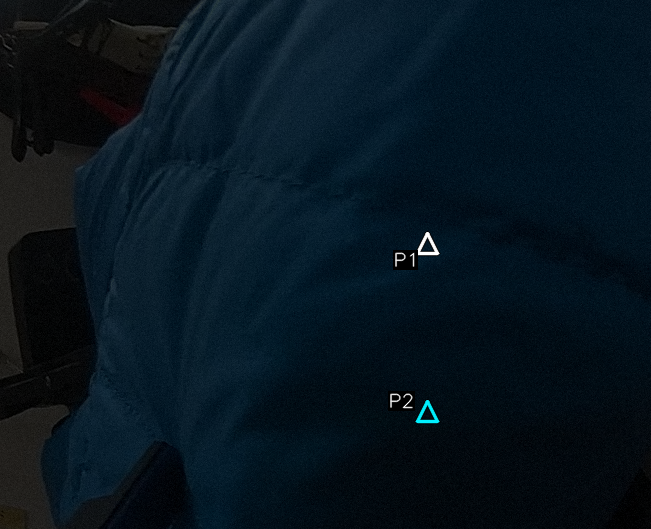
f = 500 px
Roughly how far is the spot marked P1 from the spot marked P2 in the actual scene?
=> My estimate is 2.1 cm.
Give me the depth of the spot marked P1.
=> The depth is 6.0 cm.
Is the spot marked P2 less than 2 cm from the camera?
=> nope
